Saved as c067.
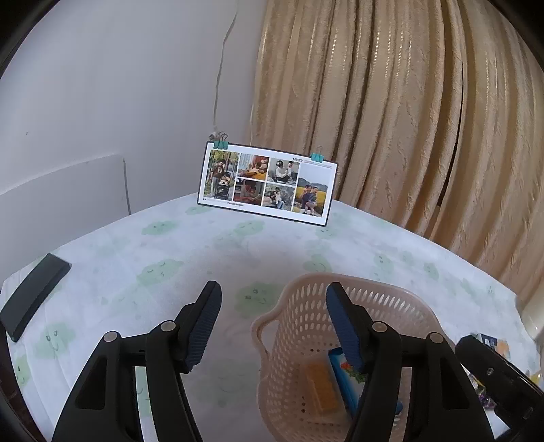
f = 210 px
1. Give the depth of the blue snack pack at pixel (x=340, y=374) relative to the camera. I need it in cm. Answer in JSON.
{"result_cm": 14.9}
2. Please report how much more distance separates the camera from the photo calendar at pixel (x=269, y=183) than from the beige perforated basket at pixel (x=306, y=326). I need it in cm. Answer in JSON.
{"result_cm": 23.3}
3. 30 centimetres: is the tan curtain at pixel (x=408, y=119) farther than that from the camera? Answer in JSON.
{"result": true}
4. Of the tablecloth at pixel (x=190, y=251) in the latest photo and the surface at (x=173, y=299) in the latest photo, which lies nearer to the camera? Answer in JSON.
{"result": "surface at (x=173, y=299) in the latest photo"}
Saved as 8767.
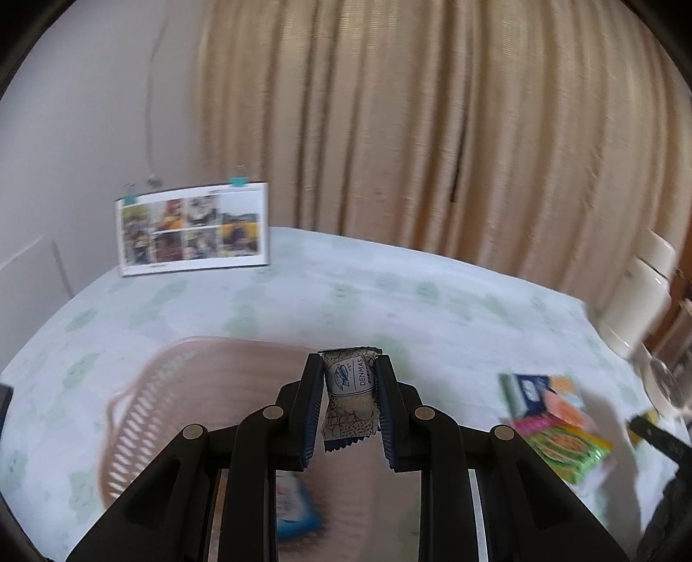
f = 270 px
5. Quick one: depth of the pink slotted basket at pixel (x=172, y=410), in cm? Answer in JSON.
{"result_cm": 16.2}
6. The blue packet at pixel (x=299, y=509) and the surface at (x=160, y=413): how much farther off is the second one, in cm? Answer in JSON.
{"result_cm": 2.3}
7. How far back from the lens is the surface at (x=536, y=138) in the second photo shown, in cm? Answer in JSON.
{"result_cm": 61.5}
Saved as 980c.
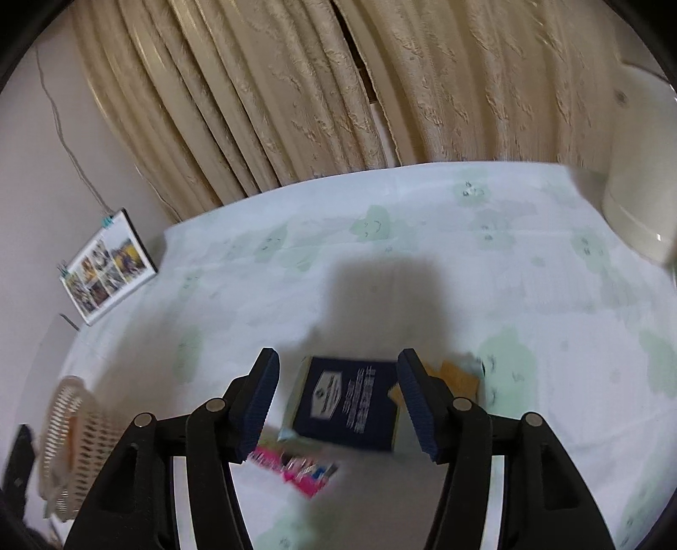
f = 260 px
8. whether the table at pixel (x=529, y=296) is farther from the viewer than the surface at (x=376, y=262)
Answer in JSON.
{"result": false}
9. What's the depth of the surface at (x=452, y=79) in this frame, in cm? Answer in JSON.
{"result_cm": 47.3}
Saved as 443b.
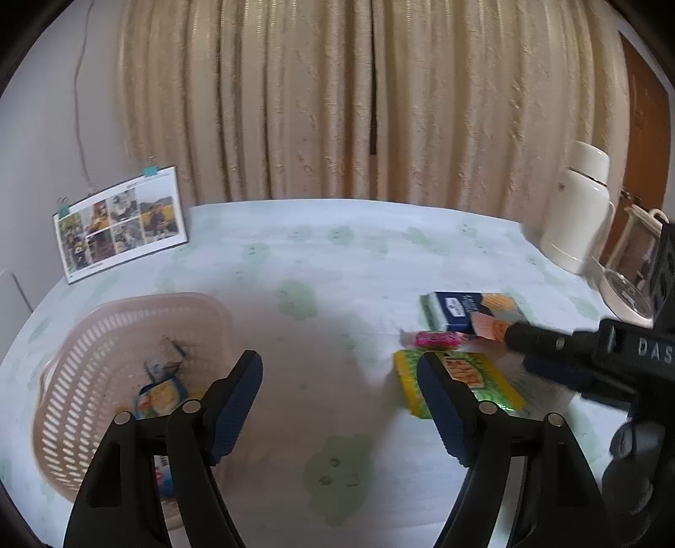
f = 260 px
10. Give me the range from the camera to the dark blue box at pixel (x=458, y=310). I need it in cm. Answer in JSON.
{"result_cm": 24.7}
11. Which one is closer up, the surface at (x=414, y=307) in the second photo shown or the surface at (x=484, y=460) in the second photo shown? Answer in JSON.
{"result": "surface at (x=484, y=460) in the second photo shown"}
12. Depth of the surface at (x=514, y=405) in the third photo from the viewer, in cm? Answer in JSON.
{"result_cm": 11.2}
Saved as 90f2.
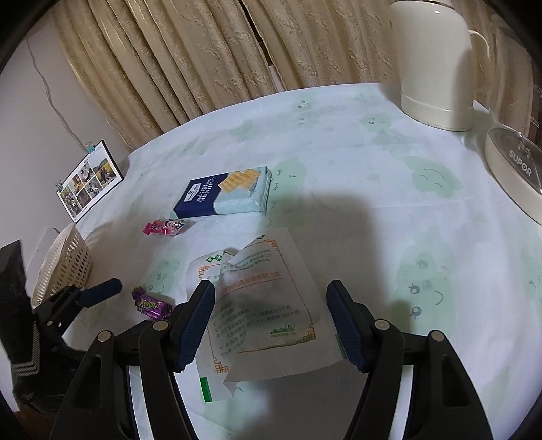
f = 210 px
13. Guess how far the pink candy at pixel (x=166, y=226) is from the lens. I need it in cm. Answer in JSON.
{"result_cm": 20.8}
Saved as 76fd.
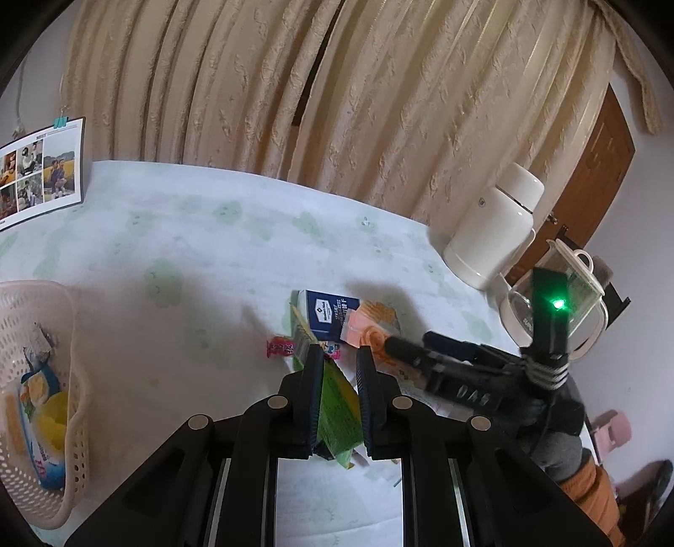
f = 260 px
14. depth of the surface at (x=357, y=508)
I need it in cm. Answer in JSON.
{"result_cm": 13.9}
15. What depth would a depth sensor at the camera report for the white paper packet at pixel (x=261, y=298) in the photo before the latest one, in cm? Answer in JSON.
{"result_cm": 12.2}
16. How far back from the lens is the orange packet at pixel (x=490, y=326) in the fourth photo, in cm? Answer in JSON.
{"result_cm": 20.9}
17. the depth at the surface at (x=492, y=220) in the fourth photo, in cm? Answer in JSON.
{"result_cm": 45.2}
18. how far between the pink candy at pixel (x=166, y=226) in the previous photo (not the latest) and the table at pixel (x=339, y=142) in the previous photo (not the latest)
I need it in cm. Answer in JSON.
{"result_cm": 22.0}
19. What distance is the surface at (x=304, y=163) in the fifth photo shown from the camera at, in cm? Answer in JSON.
{"result_cm": 21.5}
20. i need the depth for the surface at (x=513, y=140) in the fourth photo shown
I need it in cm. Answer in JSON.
{"result_cm": 66.2}
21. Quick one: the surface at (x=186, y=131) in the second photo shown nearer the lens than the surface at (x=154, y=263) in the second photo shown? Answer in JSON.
{"result": false}
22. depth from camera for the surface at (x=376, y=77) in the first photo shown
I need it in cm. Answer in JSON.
{"result_cm": 61.0}
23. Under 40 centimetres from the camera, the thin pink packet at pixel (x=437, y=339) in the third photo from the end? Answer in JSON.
{"result": true}
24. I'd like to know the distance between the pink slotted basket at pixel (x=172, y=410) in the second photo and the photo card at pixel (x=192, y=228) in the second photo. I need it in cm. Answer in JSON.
{"result_cm": 31.8}
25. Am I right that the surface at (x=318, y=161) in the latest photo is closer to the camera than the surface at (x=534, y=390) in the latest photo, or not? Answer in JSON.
{"result": false}
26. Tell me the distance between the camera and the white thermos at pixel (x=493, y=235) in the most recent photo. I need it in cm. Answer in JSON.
{"result_cm": 39.2}
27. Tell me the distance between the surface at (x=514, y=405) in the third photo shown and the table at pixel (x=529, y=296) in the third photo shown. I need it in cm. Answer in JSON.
{"result_cm": 8.2}
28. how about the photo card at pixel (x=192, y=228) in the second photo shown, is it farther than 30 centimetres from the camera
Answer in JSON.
{"result": true}
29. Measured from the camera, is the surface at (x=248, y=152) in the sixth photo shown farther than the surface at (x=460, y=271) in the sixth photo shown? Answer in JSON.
{"result": true}
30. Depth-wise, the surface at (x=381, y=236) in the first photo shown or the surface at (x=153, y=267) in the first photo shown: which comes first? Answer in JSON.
{"result": "surface at (x=153, y=267) in the first photo shown"}
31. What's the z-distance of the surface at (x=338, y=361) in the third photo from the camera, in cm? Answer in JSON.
{"result_cm": 15.8}
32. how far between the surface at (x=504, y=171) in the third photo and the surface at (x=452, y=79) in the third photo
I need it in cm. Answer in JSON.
{"result_cm": 49.5}
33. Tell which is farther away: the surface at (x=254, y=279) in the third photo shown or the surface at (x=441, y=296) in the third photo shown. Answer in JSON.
{"result": "surface at (x=254, y=279) in the third photo shown"}
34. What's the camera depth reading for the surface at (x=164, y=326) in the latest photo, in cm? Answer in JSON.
{"result_cm": 19.3}
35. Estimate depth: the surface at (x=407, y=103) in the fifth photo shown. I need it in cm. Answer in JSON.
{"result_cm": 20.8}
